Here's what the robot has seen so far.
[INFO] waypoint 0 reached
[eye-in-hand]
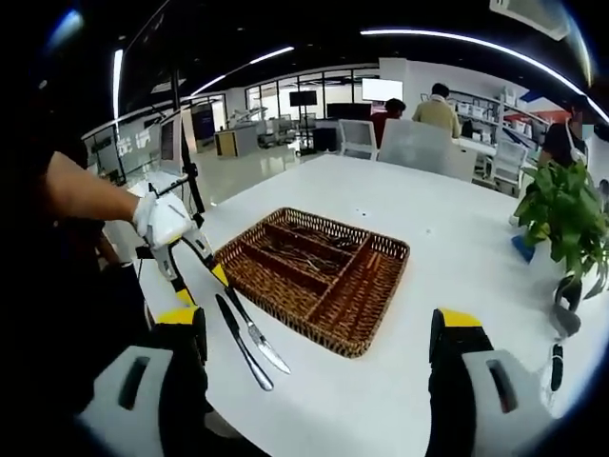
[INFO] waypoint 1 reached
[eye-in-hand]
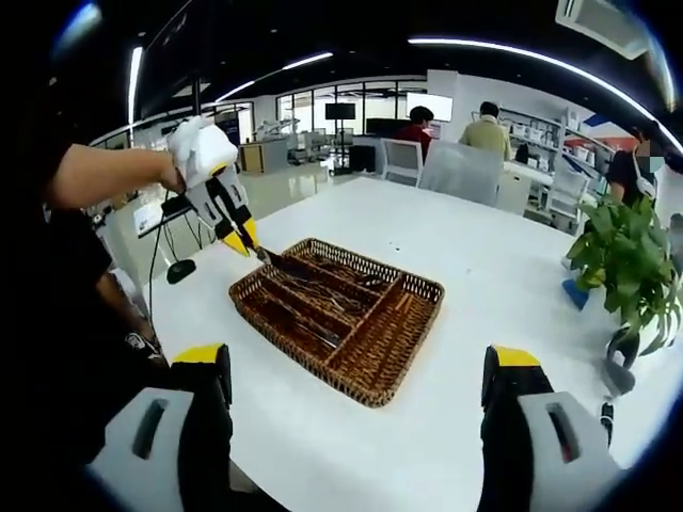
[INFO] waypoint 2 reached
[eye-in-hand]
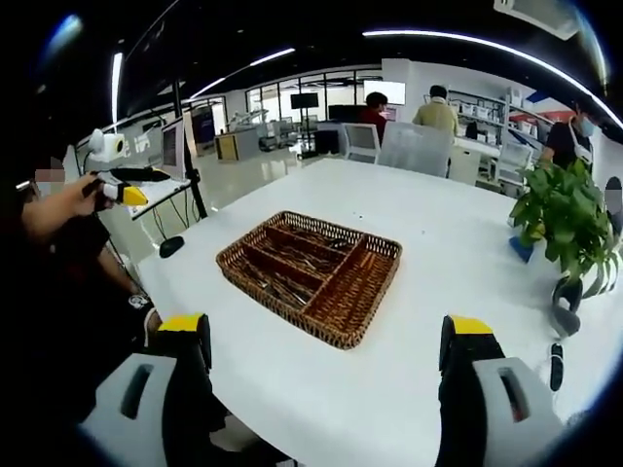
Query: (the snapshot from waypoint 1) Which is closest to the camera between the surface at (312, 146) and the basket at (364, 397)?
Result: The basket at (364, 397).
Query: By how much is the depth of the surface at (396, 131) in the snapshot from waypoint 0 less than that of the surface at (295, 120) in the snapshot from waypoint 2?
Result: 459 cm.
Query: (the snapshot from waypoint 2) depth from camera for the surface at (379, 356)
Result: 27 cm.
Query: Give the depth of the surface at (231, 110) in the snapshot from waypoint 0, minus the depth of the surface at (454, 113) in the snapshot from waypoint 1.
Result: 156 cm.
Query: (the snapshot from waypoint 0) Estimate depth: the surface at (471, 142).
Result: 230 cm.
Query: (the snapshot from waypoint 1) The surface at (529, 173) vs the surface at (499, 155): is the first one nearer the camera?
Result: No.
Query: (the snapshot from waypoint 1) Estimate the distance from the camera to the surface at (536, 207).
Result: 261 cm.
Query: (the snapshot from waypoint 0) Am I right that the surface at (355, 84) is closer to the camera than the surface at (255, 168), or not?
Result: No.
